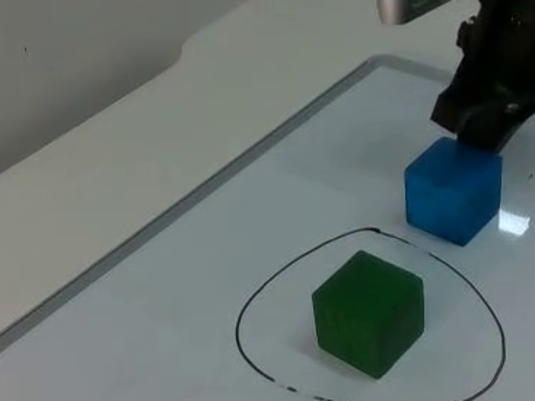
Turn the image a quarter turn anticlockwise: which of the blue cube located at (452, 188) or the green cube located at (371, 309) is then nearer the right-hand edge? the green cube
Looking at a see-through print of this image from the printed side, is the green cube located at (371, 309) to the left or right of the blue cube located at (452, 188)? left
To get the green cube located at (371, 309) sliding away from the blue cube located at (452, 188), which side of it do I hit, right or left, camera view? right
